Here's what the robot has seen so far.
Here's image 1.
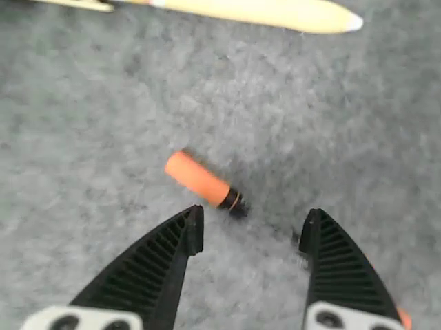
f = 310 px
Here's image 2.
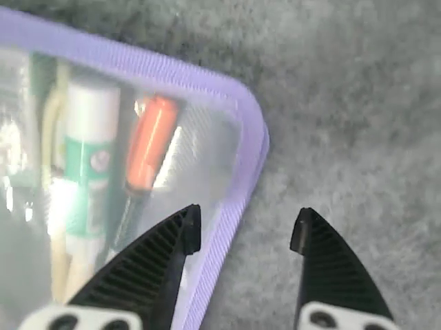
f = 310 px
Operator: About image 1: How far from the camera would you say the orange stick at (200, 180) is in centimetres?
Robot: 12.5
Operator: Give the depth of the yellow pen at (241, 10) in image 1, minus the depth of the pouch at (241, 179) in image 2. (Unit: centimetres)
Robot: -4.9
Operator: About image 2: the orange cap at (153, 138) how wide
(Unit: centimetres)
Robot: 1.7
